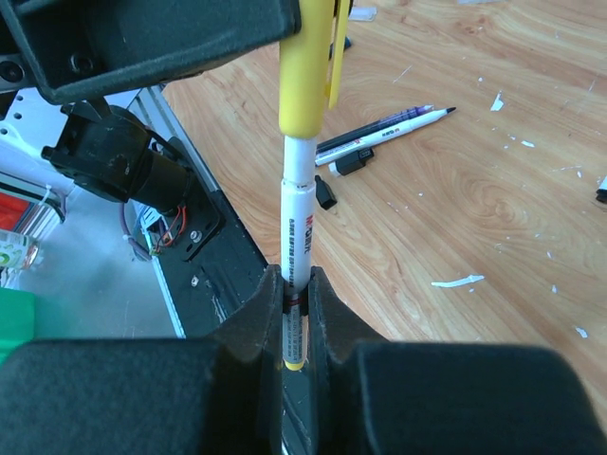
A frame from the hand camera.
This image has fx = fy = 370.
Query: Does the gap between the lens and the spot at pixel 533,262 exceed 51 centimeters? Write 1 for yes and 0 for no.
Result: 0
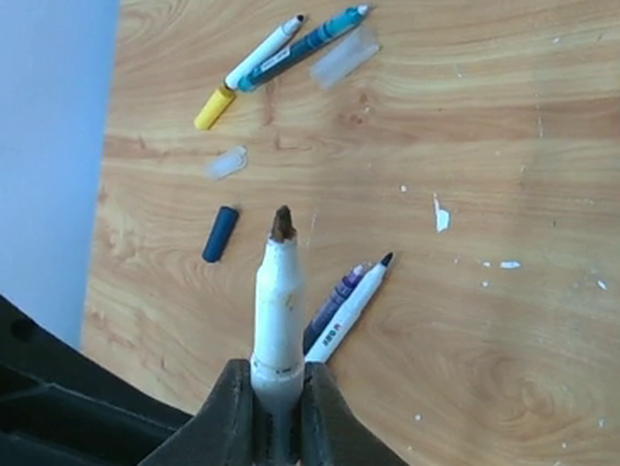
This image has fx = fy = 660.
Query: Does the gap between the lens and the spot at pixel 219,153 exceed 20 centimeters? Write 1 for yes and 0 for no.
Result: 1
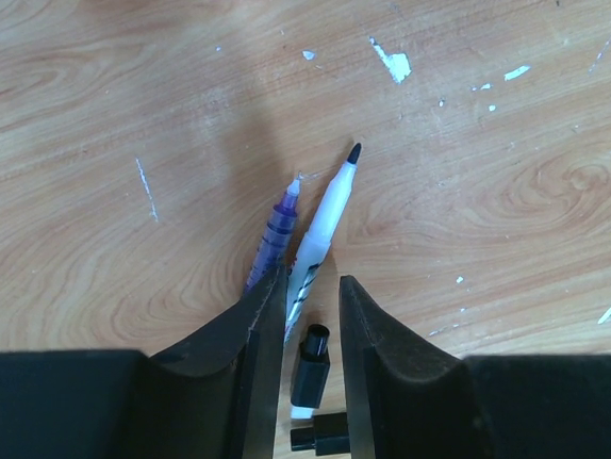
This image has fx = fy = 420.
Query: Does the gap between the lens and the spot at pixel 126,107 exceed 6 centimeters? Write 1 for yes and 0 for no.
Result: 1
